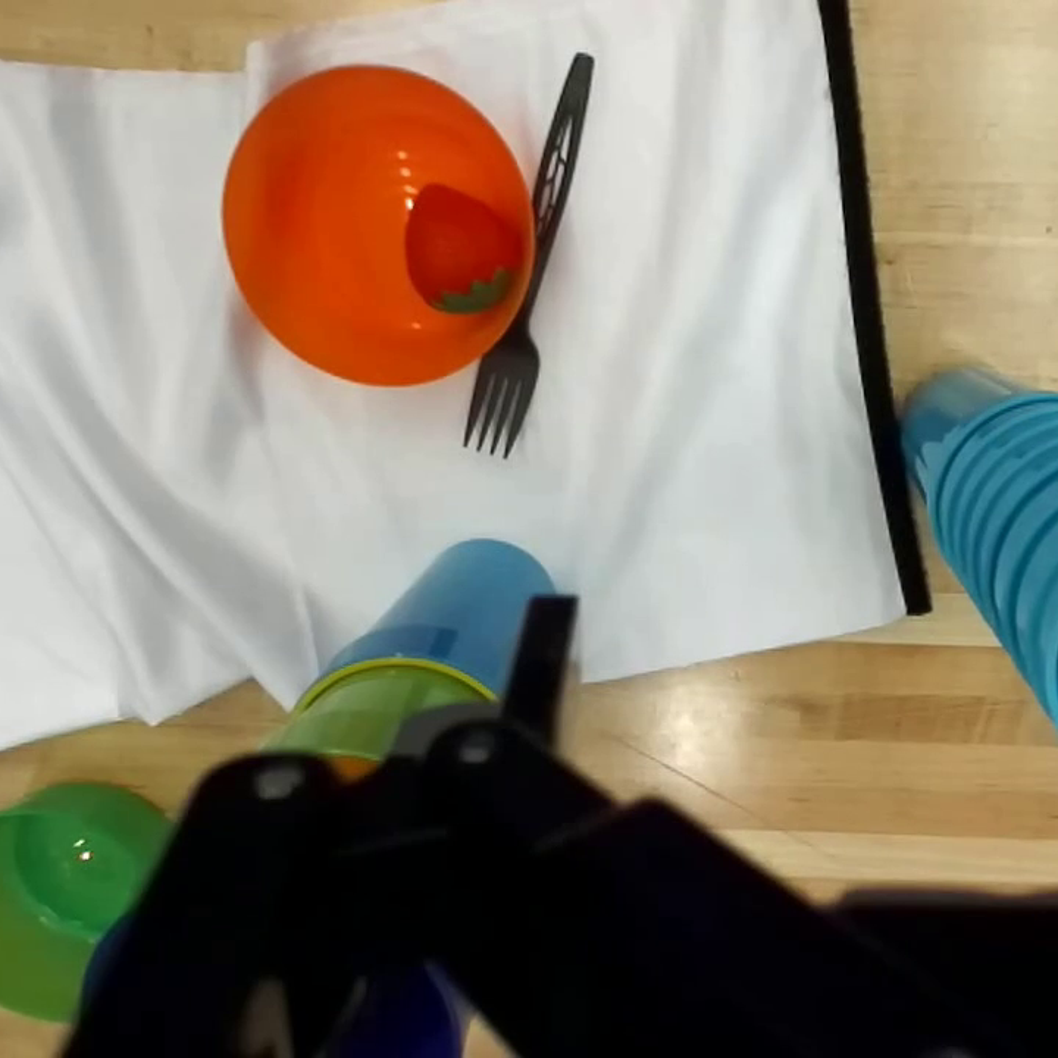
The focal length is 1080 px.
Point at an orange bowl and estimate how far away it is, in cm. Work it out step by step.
Location: (365, 134)
Opposite edges: (379, 68), (379, 384)
Apparent size = 384 − 68 = 316 px
Physical size ≈ 11.9 cm
Distance from the camera = focal length × physical size ÷ apparent size = 1080 × 11.9 ÷ 316 = 40.7 cm
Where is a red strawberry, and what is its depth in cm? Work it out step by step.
Location: (463, 240)
Opposite edges: (408, 229), (511, 281)
Apparent size = √((511 − 408)² + (281 − 229)²) = 115 px
Physical size ≈ 4.4 cm
Distance from the camera = focal length × physical size ÷ apparent size = 1080 × 4.4 ÷ 115 = 41.3 cm
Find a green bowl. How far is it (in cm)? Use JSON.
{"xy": [38, 872], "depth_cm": 55.4}
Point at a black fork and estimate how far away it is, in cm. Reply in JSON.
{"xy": [509, 369], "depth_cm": 46.5}
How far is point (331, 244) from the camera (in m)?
0.44
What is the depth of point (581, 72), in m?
0.43
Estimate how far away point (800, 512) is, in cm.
48.4
